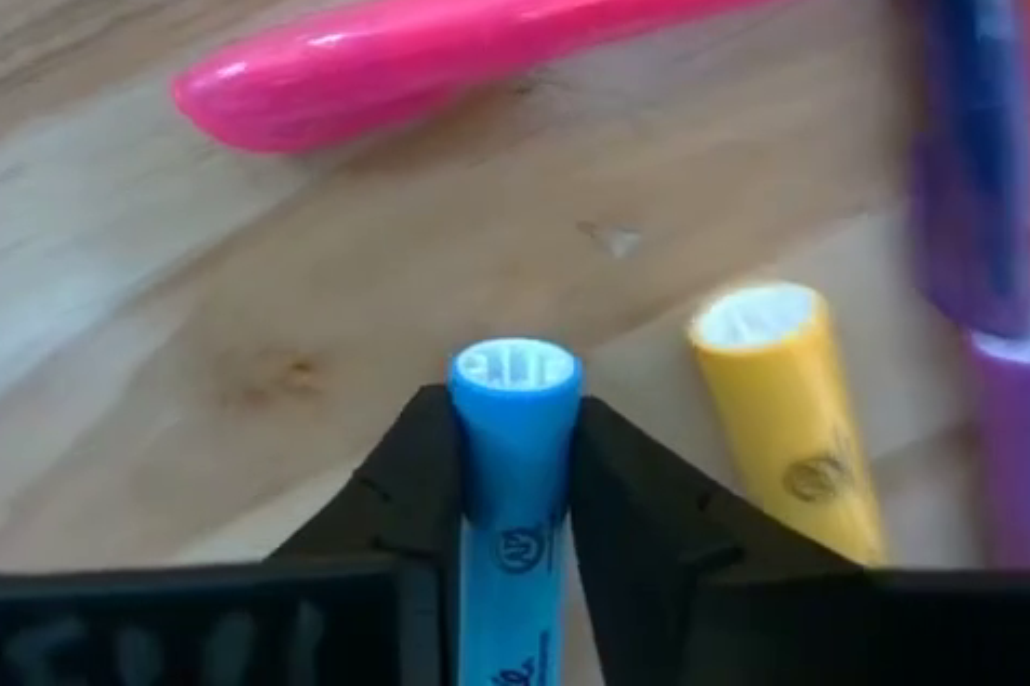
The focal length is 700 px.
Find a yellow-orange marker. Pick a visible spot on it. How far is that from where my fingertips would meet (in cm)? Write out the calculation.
Where the fingertips would meet: pixel (523, 425), depth ≈ 11.0 cm
Yellow-orange marker: pixel (762, 340), depth ≈ 9.4 cm
Forward = object depth - fingertip depth = 9.4 - 11.0 = -1.6 cm
Right of the fingertips ≈ 3.1 cm
Down from the fingertips ≈ -1.4 cm
Distance = √(forward² + right² + down²) = √((-1.6)² + 3.1² + (-1.4)²) = 3.8 cm
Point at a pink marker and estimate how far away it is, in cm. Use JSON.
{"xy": [338, 76], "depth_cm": 8.5}
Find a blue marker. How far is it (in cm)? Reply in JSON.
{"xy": [511, 375], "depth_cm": 9.4}
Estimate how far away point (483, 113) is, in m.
0.094
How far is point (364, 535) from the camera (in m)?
0.064
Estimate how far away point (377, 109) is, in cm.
9.0
